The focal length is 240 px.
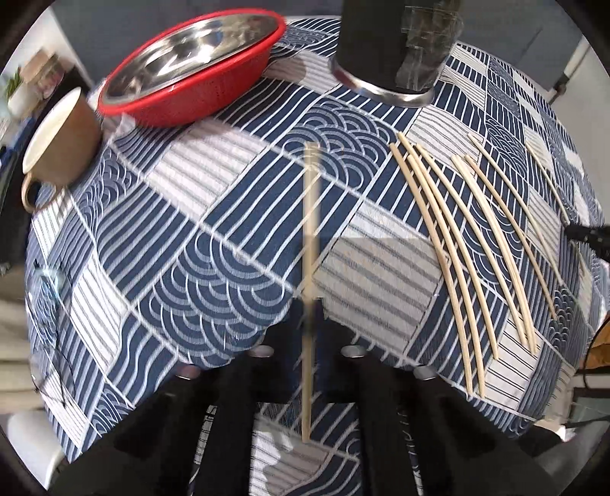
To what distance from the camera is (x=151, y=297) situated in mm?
126

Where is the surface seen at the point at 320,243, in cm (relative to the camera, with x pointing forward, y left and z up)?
(13.8, -0.9, 0.4)

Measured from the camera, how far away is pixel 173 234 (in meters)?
0.137

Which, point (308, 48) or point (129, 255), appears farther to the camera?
point (308, 48)

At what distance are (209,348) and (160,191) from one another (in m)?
0.115

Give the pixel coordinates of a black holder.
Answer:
(397,50)

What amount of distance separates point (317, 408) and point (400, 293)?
0.084m

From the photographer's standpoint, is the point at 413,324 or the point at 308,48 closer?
the point at 413,324

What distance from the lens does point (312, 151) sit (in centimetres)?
15.4

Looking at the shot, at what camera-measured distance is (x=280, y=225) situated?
14.0cm

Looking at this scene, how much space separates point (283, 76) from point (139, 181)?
0.159m

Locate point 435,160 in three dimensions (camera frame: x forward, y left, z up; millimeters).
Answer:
(158, -106, 72)

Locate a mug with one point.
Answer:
(61,141)

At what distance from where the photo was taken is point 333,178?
14.9cm

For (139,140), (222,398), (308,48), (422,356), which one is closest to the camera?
(222,398)

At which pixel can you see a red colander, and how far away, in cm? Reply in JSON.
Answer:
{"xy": [191, 69], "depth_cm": 9.8}

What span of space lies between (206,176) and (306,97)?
0.106m

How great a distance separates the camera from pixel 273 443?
0.339ft

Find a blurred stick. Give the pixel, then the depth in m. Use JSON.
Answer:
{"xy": [311, 229], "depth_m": 0.140}

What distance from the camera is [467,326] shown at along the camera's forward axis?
0.411 ft

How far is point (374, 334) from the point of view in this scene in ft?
0.408
